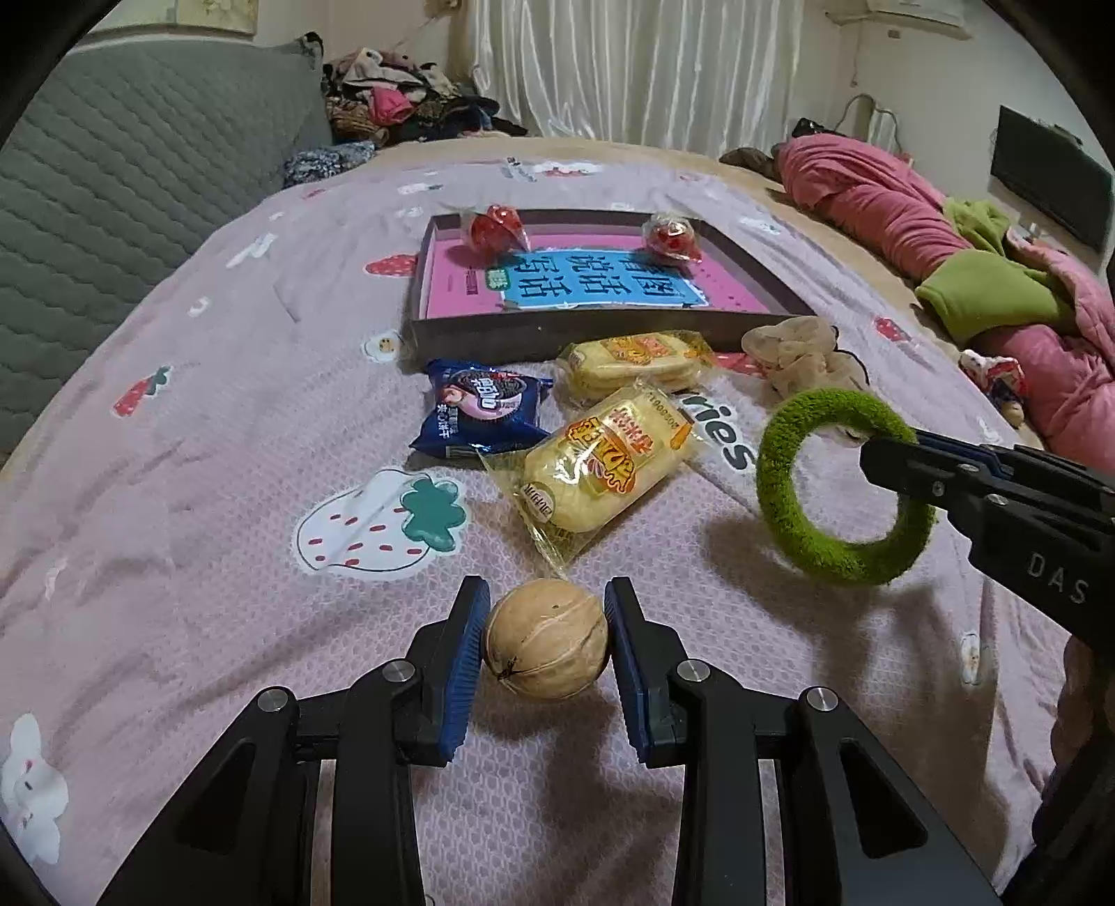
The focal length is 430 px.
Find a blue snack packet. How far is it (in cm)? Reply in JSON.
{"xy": [486, 410], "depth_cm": 19.1}
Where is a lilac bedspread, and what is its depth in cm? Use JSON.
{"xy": [207, 571], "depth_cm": 14.0}
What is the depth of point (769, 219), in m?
0.566
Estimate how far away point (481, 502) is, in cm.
18.1
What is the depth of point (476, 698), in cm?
12.5
